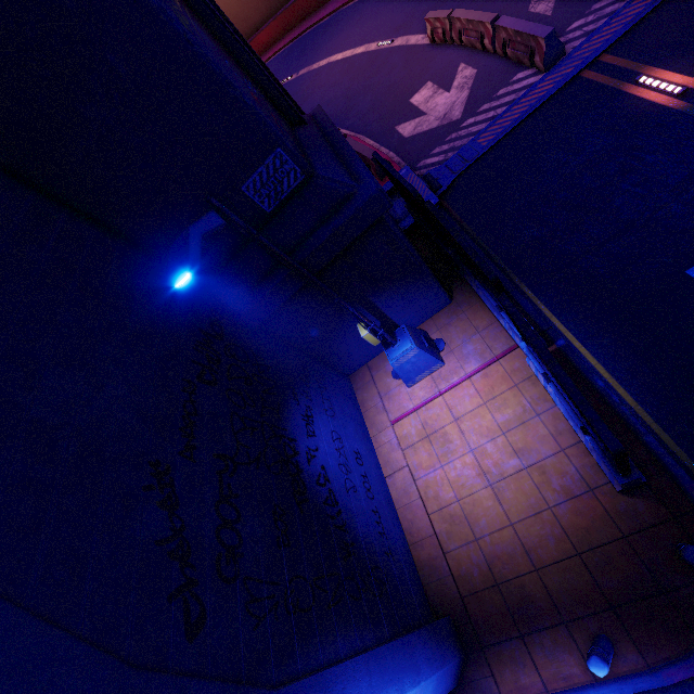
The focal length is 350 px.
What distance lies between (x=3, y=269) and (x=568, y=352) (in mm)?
8498

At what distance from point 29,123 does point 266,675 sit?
6.98 meters

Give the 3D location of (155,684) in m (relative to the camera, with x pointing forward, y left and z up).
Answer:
(2.58, 1.42, -2.51)

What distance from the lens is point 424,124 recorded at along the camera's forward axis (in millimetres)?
12367

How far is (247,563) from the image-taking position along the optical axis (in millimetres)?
4074

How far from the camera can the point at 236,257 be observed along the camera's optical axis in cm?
651

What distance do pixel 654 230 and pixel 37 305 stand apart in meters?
9.92

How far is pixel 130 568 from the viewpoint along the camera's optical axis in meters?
3.16

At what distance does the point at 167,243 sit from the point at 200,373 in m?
2.46

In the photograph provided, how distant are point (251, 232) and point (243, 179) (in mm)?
1333

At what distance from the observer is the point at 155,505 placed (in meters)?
3.65

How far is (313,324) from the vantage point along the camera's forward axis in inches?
308

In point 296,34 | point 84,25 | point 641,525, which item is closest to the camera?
point 84,25

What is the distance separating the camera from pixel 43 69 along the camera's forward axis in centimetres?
407

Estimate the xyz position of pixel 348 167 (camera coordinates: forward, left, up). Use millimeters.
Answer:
(6195, -29, 3204)

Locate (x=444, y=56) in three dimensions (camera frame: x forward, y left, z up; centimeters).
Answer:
(1324, -370, 1107)

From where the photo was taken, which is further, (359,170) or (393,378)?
(393,378)

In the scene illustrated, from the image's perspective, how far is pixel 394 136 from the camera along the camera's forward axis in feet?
43.4

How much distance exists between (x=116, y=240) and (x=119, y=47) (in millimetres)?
2555

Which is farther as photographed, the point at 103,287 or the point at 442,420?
the point at 442,420

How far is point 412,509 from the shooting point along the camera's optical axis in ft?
23.6

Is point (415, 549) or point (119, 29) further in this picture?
point (415, 549)

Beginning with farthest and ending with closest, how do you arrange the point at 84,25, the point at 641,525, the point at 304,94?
the point at 304,94 > the point at 641,525 > the point at 84,25
